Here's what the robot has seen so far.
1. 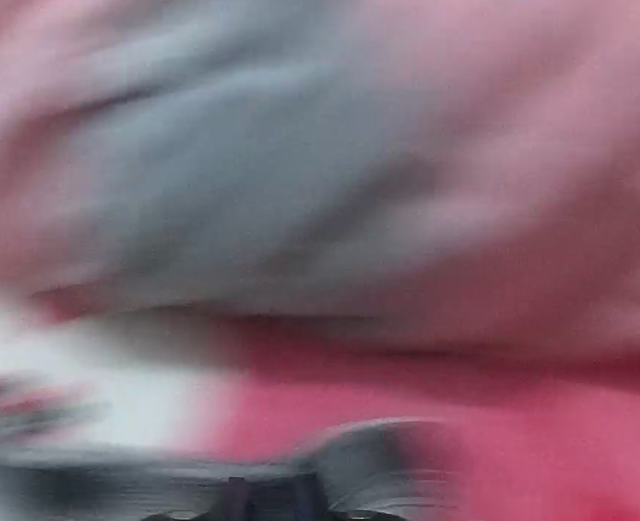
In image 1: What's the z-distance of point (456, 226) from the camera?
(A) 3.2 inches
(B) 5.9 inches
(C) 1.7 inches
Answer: B
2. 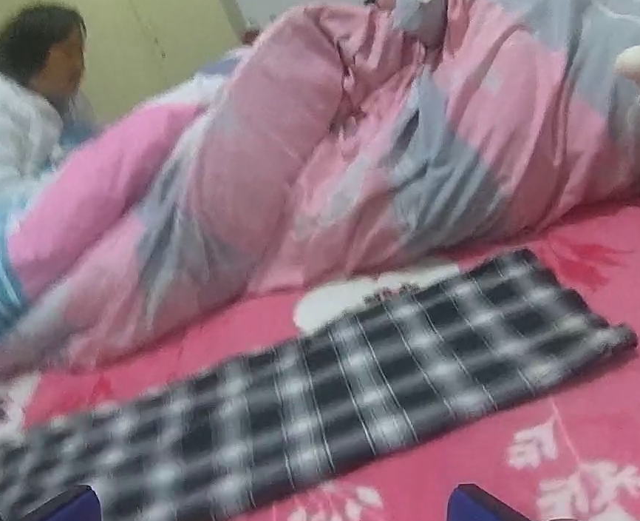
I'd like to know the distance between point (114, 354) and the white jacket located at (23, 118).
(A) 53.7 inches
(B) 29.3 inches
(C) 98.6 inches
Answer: B
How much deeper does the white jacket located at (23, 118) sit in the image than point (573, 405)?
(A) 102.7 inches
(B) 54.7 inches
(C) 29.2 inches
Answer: C
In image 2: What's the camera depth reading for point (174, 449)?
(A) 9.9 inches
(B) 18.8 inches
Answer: B
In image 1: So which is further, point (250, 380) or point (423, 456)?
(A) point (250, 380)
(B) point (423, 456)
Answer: A
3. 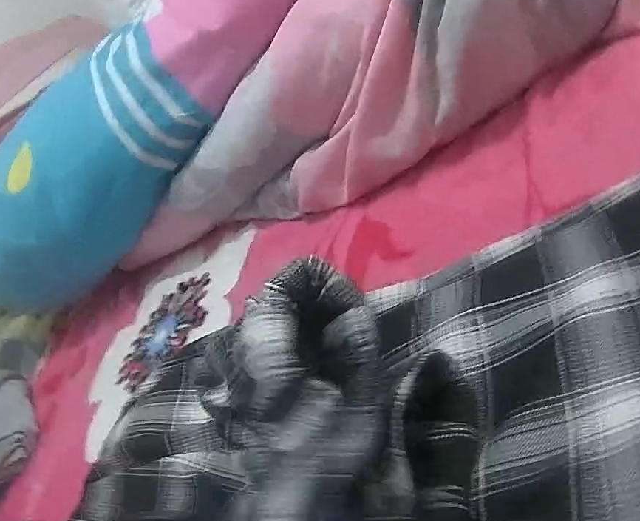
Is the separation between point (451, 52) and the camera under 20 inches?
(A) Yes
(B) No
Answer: A
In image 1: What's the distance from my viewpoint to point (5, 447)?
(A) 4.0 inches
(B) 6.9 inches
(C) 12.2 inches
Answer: B
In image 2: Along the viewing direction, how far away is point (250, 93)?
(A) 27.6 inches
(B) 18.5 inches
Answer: A
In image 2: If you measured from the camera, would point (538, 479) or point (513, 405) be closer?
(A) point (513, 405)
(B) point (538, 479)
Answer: B
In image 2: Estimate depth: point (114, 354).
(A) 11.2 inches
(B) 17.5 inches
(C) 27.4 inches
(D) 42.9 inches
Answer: C
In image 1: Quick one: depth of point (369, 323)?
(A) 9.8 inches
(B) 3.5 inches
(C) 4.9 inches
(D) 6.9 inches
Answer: D
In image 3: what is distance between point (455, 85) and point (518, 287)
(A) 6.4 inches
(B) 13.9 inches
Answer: A
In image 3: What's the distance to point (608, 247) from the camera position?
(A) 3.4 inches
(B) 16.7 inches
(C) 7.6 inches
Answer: C
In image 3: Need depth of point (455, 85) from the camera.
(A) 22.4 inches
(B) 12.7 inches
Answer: B
